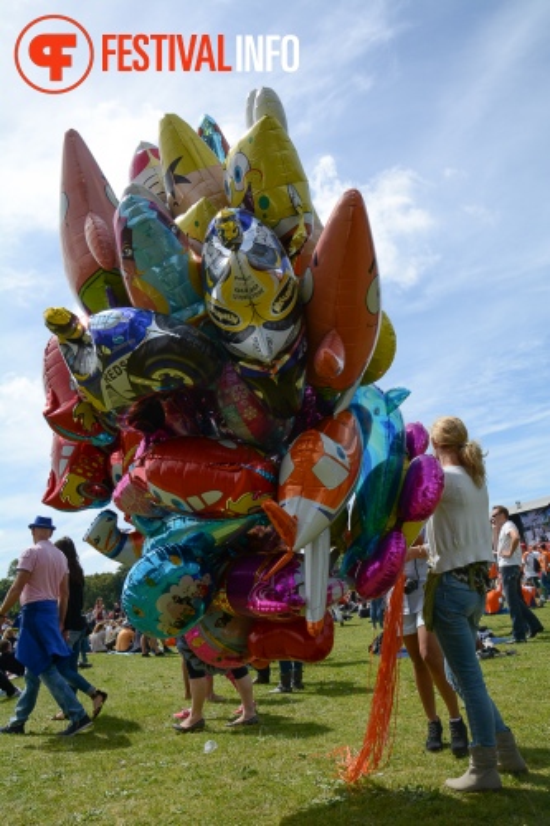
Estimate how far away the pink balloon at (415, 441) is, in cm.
358.2
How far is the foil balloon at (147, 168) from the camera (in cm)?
372.9
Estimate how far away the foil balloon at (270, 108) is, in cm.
347.9
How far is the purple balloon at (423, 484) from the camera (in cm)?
326.6
